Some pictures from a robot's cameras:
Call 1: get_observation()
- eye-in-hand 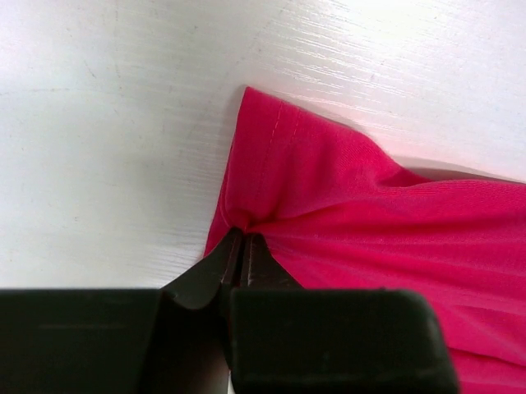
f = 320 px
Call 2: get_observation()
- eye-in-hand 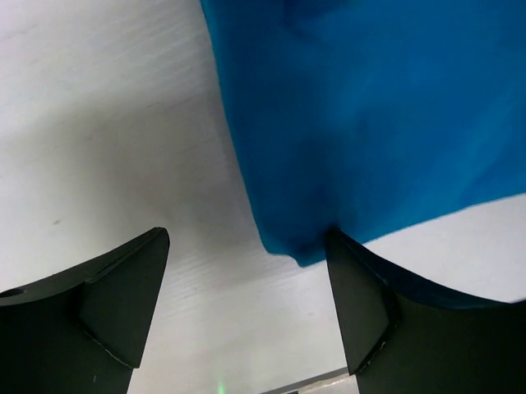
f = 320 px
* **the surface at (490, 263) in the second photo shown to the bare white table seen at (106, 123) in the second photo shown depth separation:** 113 millimeters
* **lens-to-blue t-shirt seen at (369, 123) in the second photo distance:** 125 millimeters
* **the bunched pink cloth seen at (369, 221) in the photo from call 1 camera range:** 142 millimeters
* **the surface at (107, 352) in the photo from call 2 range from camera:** 93 millimeters
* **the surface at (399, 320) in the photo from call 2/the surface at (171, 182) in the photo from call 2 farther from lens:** The surface at (171, 182) in the photo from call 2
